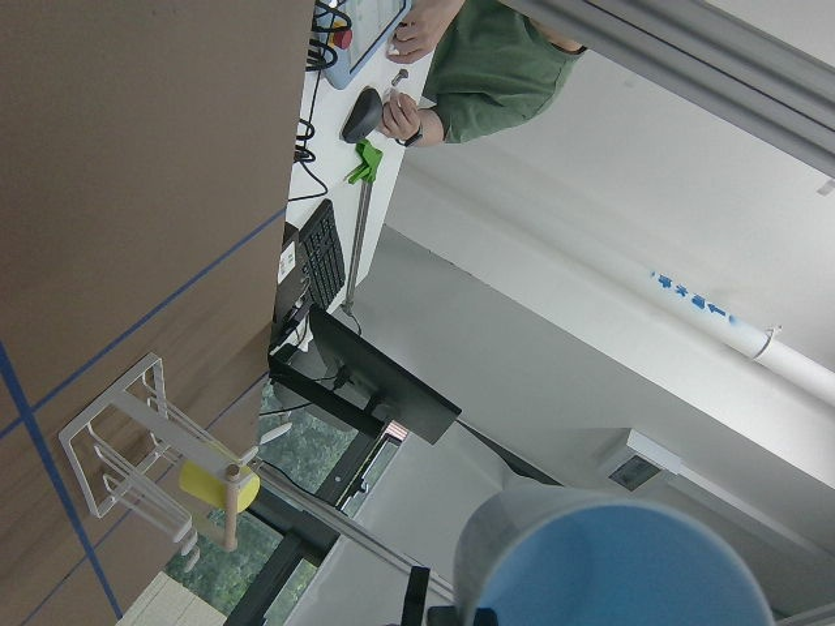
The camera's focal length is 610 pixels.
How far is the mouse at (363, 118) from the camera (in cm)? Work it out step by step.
Actual span ~ 10.2 cm
Endpoints: (352, 142), (377, 91)
Span in pixels = sqrt((377 - 352)**2 + (142 - 91)**2) = 57 px
Distance from the camera = focal length * actual span / span in pixels = 610 * 10.2 / 57 = 109.2 cm
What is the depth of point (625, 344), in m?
2.41
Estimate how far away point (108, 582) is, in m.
0.98
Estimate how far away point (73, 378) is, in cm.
58.8
